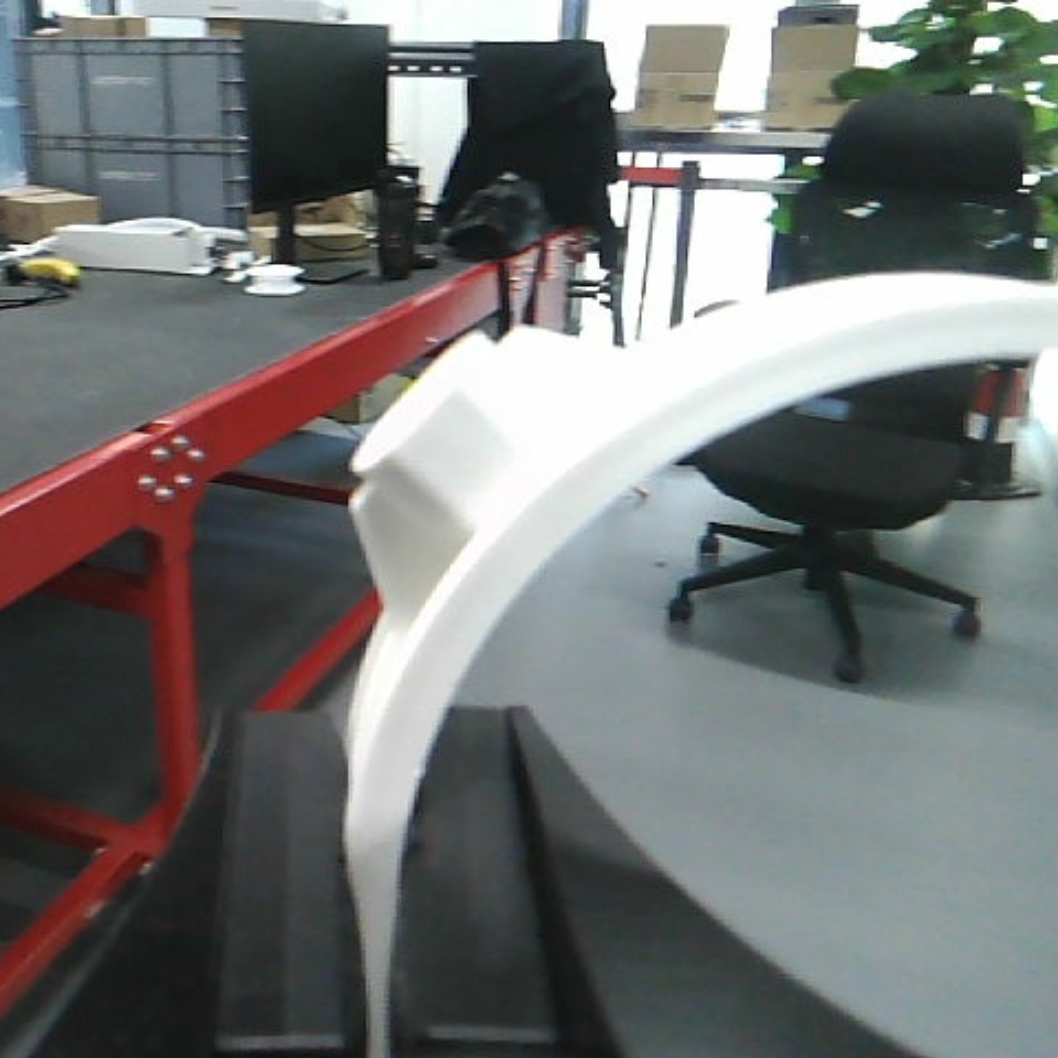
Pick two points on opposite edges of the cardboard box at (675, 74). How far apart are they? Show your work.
Real size: about 22.3 cm
Edges: (639, 69), (718, 81)
Size in the image = sqrt((718 - 639)^2 + (81 - 69)^2) = 80 px
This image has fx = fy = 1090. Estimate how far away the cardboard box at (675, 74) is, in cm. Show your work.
Distance from the camera = focal length * real size / size in the image = 1090 * 22.3 / 80 = 303.8 cm
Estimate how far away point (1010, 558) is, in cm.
256.6
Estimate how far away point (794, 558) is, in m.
2.301
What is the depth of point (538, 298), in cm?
247.9
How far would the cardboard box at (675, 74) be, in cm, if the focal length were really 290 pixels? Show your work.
Distance from the camera = focal length * real size / size in the image = 290 * 22.3 / 80 = 80.8 cm
